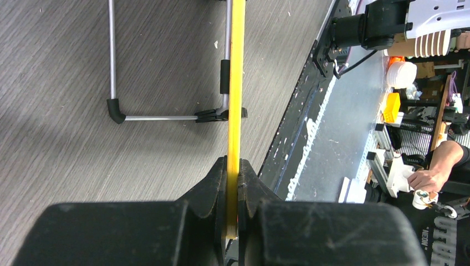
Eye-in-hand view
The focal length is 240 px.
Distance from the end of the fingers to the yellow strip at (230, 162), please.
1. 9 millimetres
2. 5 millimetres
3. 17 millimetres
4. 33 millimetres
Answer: 4
